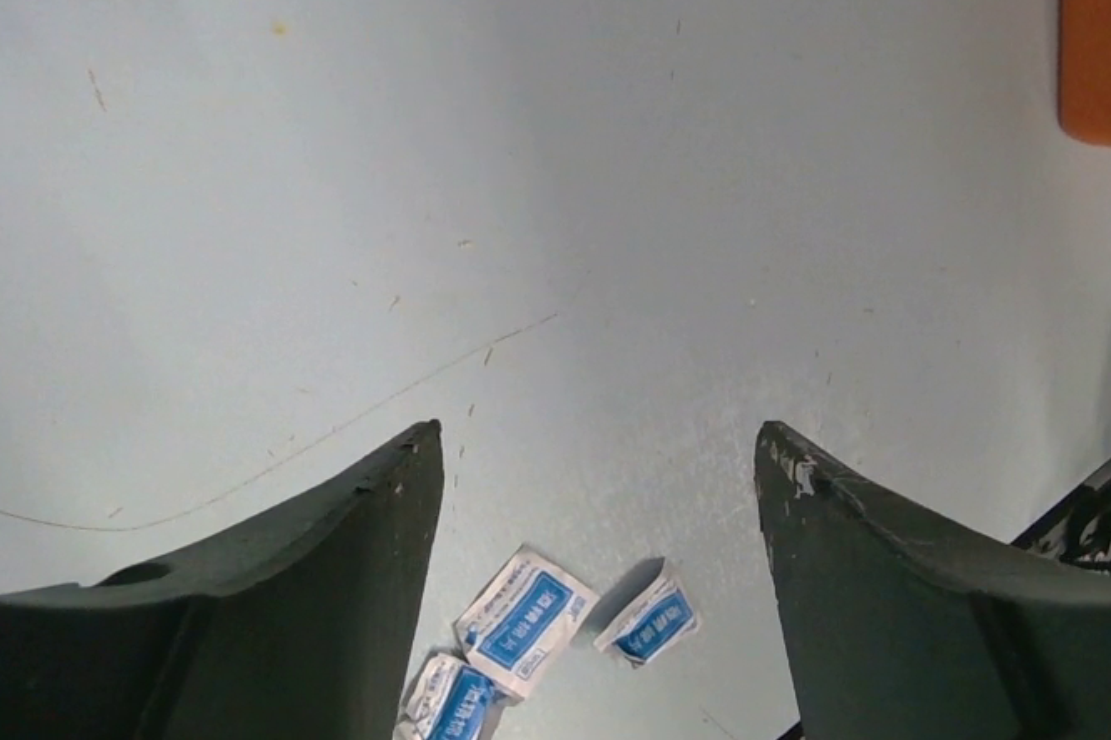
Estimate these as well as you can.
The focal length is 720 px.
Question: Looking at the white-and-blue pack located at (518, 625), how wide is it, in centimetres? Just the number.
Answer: 5.0

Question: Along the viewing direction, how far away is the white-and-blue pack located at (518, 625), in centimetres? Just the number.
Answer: 28.2

